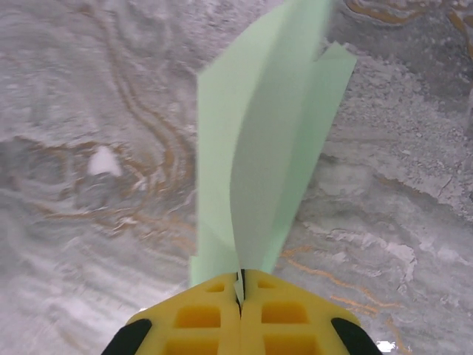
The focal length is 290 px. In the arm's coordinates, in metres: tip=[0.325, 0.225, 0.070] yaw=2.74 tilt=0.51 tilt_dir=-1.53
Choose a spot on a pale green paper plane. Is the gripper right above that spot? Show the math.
Pale green paper plane: pixel (259, 155)
Where the gripper would land: (266, 247)
Offset right in the image ≈ -0.003 m
Offset up in the image ≈ 0.048 m
Image right, in the arm's axes = (cos(yaw), sin(yaw)) = (cos(2.74), sin(2.74)) = (-0.920, 0.391)
Image up, in the arm's axes = (-sin(yaw), cos(yaw)) = (-0.391, -0.920)
Move = offset right × image right + offset up × image up = -0.003 × (-0.920, 0.391) + 0.048 × (-0.391, -0.920) = (-0.016, -0.045) m
Target = tip + move = (0.325, 0.225) + (-0.016, -0.045) = (0.309, 0.180) m
Distance to move = √((-0.016)² + (-0.045)²) = 0.048 m
Lined up (within 0.02 m)? 0.048 ≥ 0.02, so no
